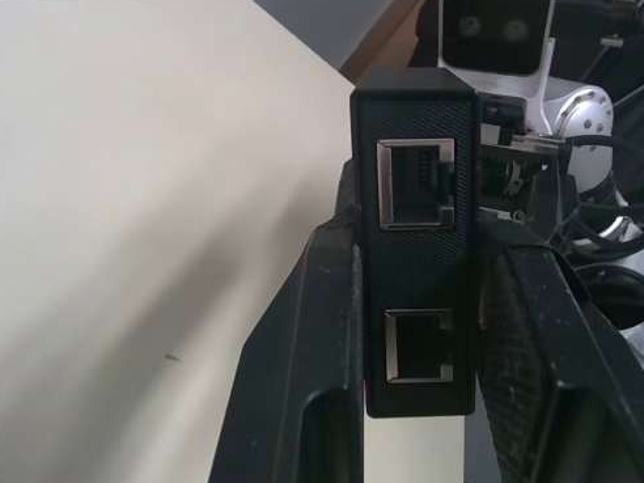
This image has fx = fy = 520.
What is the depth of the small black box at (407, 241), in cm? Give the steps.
True size: about 1.9 cm
Opposite edges: (359, 243), (477, 240)
Apparent size = sqrt((477 - 359)^2 + (243 - 240)^2) = 118 px
Distance = focal length * true size / apparent size = 520 * 1.9 / 118 = 8.4 cm
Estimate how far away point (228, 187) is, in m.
0.319
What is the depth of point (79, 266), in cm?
21.4
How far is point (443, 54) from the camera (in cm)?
21.0
